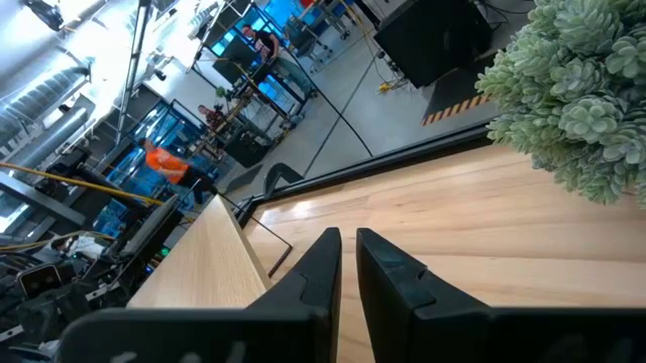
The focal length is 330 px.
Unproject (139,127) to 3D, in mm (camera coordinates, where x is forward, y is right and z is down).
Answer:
(4520, -2516, -781)

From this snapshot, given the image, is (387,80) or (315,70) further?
(315,70)

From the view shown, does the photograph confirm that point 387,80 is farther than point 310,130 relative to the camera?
No

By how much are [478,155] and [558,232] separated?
0.130 m

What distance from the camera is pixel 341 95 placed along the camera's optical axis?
4.065 m

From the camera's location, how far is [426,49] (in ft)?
7.801

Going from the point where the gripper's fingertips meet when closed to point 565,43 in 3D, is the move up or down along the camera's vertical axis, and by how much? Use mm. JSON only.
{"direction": "up", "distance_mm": 88}

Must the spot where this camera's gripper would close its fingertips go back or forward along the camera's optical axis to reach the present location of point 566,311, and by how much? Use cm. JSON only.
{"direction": "back", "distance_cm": 7.3}

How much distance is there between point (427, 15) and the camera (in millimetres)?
2172

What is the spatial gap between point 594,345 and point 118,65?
5550mm

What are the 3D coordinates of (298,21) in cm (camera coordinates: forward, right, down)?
(456.0, -31.5, -227.0)

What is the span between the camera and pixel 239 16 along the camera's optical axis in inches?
171.58

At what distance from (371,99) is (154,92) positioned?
3.138 metres

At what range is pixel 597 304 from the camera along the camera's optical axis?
18.4cm

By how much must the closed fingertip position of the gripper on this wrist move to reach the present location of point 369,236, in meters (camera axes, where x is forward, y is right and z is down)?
(-0.011, 0.004, -0.003)

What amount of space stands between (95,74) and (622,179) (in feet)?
18.092

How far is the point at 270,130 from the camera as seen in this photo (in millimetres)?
4732

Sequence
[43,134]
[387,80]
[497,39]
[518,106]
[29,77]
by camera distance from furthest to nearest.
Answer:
[43,134] → [29,77] → [387,80] → [497,39] → [518,106]

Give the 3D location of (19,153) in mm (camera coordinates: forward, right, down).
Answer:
(4276, -3974, -396)

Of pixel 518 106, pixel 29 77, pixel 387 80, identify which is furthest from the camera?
pixel 29 77

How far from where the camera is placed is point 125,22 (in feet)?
14.067

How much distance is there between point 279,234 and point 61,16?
4584 millimetres

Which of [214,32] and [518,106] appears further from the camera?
[214,32]

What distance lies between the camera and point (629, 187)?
0.169m

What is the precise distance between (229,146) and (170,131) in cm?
87.9

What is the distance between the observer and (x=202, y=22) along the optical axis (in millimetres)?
4597

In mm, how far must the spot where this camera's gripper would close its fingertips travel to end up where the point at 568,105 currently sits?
135
